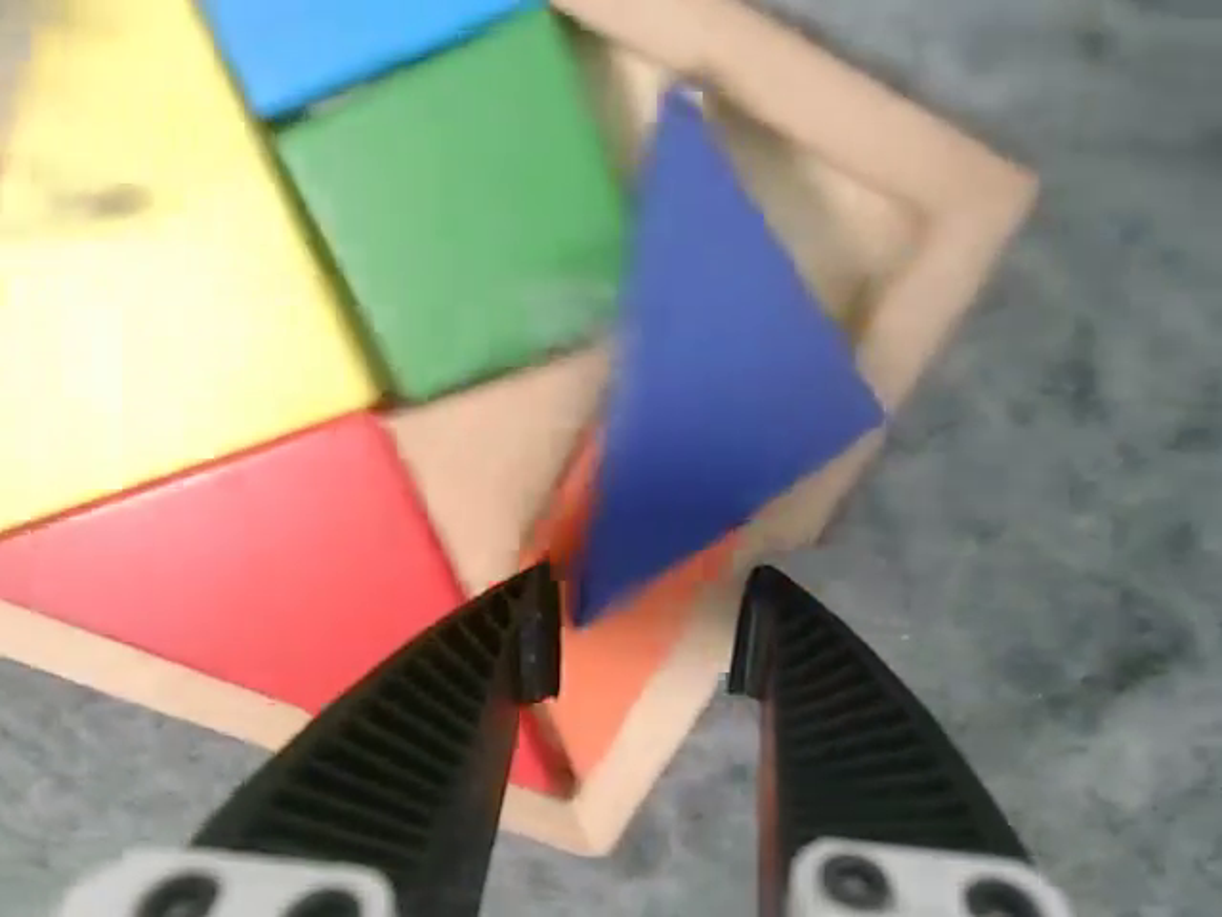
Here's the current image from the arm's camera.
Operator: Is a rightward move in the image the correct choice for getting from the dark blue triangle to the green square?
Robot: no
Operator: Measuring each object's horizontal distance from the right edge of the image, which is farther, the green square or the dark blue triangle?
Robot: the green square
